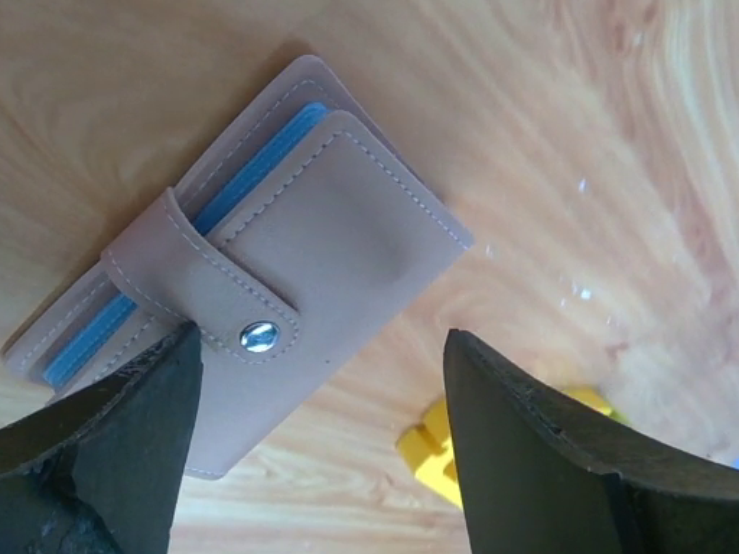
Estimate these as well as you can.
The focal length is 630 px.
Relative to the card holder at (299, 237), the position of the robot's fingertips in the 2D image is lower.
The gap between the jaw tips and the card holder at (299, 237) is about 2.5 cm.
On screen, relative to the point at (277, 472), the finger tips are higher.
